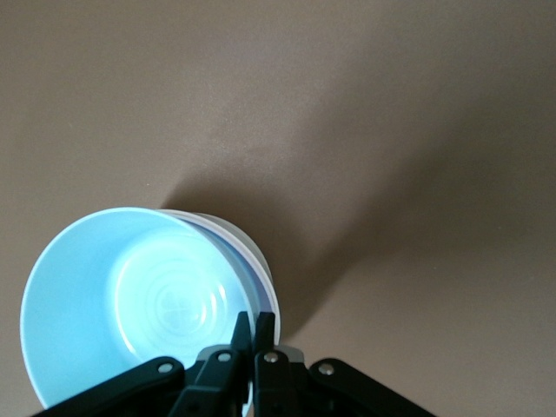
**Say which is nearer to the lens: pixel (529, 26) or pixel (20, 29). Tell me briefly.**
It's pixel (529, 26).

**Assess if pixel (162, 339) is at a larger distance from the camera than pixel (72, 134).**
no

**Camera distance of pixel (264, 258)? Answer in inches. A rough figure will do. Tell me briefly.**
Depth: 8 inches.

